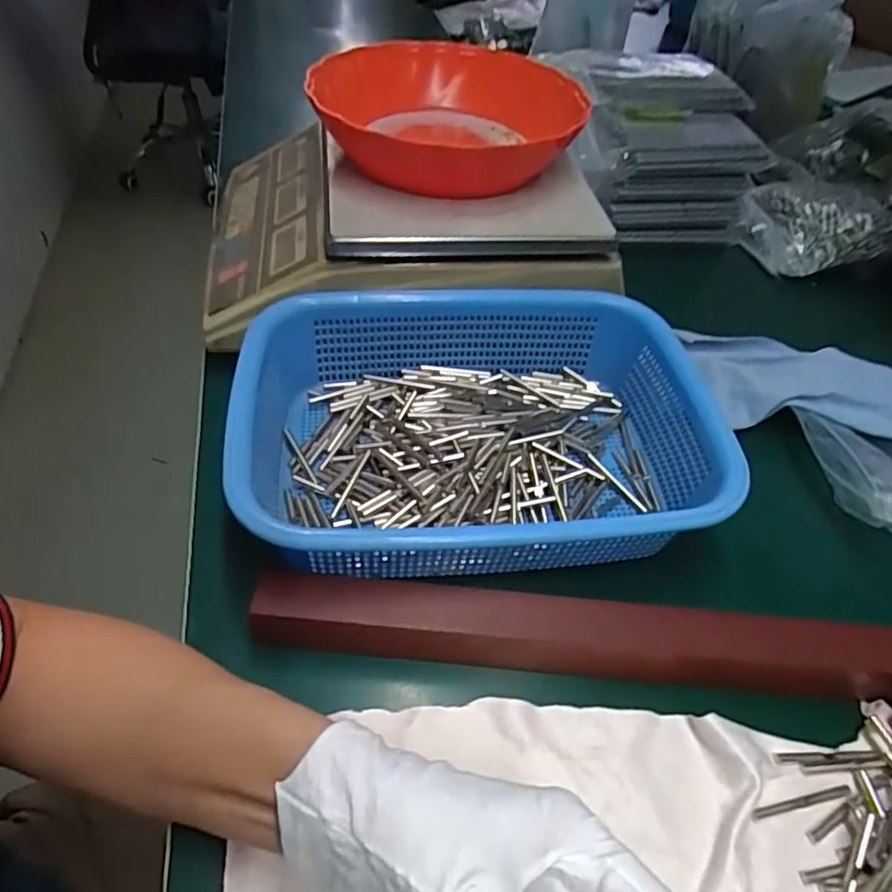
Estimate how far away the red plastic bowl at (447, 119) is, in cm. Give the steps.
Opposite edges: (311, 104), (592, 106)
Actual span ≈ 22.0 cm
Span in the image = √((592 - 311)² + (106 - 104)²) = 281 px
Focal length ≈ 600 px
Depth = focal length × actual span / span in the image = 600 × 22.0 / 281 = 47.0 cm
